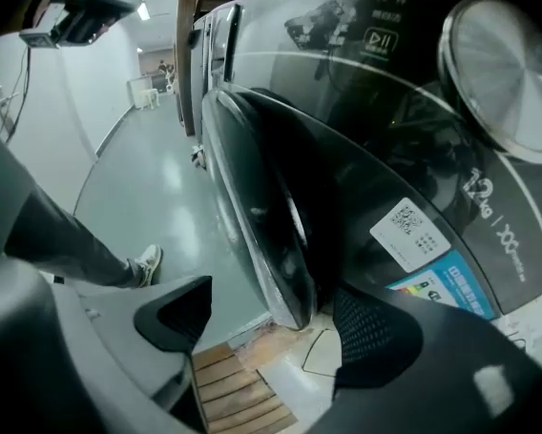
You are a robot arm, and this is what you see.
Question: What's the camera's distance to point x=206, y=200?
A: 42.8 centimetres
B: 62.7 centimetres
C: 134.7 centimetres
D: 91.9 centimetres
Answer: D: 91.9 centimetres

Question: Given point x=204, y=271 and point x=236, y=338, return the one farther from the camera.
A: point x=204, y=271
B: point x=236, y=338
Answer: A: point x=204, y=271

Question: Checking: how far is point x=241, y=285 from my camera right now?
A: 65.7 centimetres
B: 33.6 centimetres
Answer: A: 65.7 centimetres

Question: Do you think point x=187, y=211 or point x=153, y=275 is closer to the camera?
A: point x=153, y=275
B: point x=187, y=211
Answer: A: point x=153, y=275

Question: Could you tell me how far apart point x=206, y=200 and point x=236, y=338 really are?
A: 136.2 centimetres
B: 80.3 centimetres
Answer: B: 80.3 centimetres

